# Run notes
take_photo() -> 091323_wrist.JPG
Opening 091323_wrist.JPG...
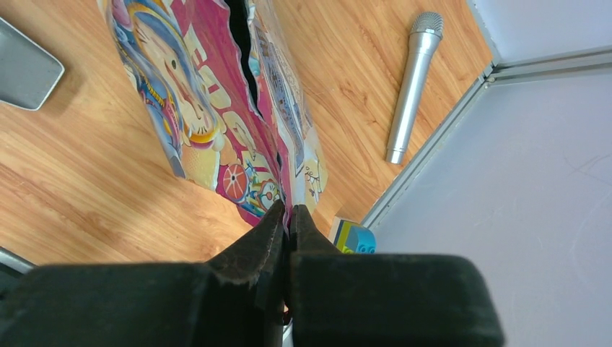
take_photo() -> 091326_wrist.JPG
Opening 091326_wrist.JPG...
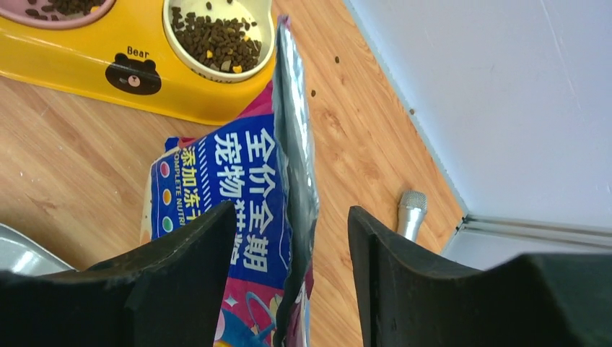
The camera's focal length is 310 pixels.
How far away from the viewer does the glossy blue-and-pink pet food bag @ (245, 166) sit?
19.1 cm
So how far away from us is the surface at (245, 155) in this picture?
19.0 cm
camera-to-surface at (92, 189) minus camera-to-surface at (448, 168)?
-31.6 cm
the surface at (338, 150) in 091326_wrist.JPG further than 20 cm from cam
Yes
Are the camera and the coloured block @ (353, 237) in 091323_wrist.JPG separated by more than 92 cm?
No
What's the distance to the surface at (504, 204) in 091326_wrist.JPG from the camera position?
61.9 cm
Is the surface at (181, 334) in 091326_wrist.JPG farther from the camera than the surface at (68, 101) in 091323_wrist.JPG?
No
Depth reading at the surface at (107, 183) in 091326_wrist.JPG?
34.0 cm
